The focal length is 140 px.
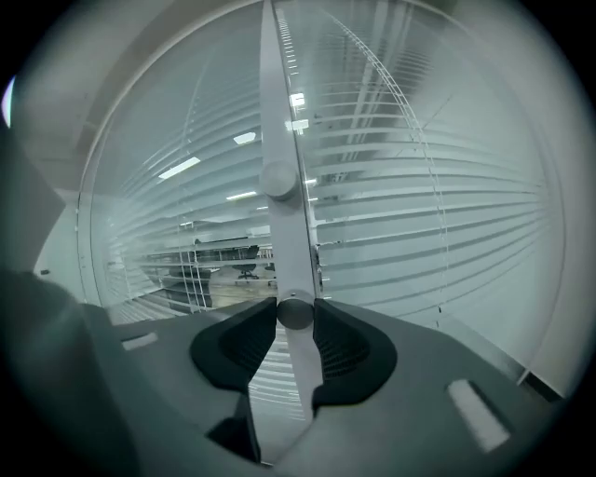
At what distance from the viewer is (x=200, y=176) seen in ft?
0.535

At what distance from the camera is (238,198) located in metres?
0.157

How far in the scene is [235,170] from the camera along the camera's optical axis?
15.5cm

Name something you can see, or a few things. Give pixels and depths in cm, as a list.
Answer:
- upright frame post [278, 112]: 11.8 cm
- small round knob [296, 313]: 10.7 cm

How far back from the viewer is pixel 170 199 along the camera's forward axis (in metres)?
0.173

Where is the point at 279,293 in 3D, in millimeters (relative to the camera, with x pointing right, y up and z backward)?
(-18, -55, -127)

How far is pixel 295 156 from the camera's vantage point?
0.396 ft

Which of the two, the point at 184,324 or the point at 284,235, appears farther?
the point at 284,235

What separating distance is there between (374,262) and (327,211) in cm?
7.4

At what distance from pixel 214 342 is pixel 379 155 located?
20.4 cm

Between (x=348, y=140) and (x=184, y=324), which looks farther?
(x=348, y=140)

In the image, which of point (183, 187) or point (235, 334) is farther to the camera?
point (183, 187)

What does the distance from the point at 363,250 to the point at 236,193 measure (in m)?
0.159

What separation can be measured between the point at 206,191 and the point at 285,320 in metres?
0.180

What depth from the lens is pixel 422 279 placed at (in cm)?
12.8

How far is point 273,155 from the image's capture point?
0.403 ft

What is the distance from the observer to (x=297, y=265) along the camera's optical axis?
0.391 feet

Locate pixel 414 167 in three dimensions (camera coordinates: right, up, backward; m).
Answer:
(0.137, 0.081, -0.129)
